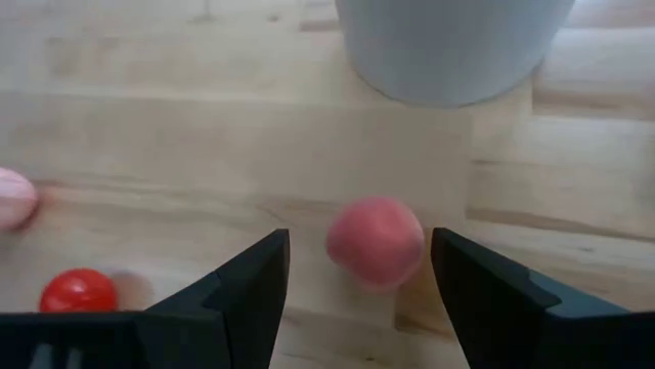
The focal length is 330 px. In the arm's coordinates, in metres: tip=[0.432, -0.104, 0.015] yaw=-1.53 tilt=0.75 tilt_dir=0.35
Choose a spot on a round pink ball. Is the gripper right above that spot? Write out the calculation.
Round pink ball: pixel (376, 242)
Spot straight below the gripper: (366, 241)
Error right in the picture ≈ 0.004 m
Error up in the picture ≈ -0.002 m
Picture right, in the arm's axes = (cos(yaw), sin(yaw)) = (cos(-1.53), sin(-1.53)) = (0.041, -0.999)
Picture up, in the arm's axes = (-sin(yaw), cos(yaw)) = (0.999, 0.041)
Move = error right · picture right + error up · picture up = 0.004 · (0.041, -0.999) + (-0.002) · (0.999, 0.041) = (-0.002, -0.004) m
Goal = tip + move = (0.432, -0.104) + (-0.002, -0.004) = (0.430, -0.108) m
Distance to move = √((-0.002)² + (-0.004)²) = 0.004 m
Lined up (within 0.02 m)? 0.004 < 0.02, so yes
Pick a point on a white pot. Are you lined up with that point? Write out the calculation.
White pot: pixel (444, 52)
Spot straight below the gripper: (366, 241)
Error right in the picture ≈ 0.031 m
Error up in the picture ≈ 0.062 m
Picture right, in the arm's axes = (cos(yaw), sin(yaw)) = (cos(-1.53), sin(-1.53)) = (0.041, -0.999)
Picture up, in the arm's axes = (-sin(yaw), cos(yaw)) = (0.999, 0.041)
Move = error right · picture right + error up · picture up = 0.031 · (0.041, -0.999) + 0.062 · (0.999, 0.041) = (0.063, -0.028) m
Goal = tip + move = (0.432, -0.104) + (0.063, -0.028) = (0.495, -0.132) m
Distance to move = √(0.063² + (-0.028)²) = 0.069 m
Lined up (within 0.02 m)? 0.069 ≥ 0.02, so no
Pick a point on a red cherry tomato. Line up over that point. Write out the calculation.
Red cherry tomato: pixel (80, 291)
Spot straight below the gripper: (366, 241)
Error right in the picture ≈ -0.119 m
Error up in the picture ≈ -0.015 m
Picture right, in the arm's axes = (cos(yaw), sin(yaw)) = (cos(-1.53), sin(-1.53)) = (0.041, -0.999)
Picture up, in the arm's axes = (-sin(yaw), cos(yaw)) = (0.999, 0.041)
Move = error right · picture right + error up · picture up = -0.119 · (0.041, -0.999) + (-0.015) · (0.999, 0.041) = (-0.020, 0.118) m
Goal = tip + move = (0.432, -0.104) + (-0.020, 0.118) = (0.412, 0.014) m
Distance to move = √((-0.020)² + 0.118²) = 0.120 m
Lined up already (within 0.02 m)? 0.120 ≥ 0.02, so no
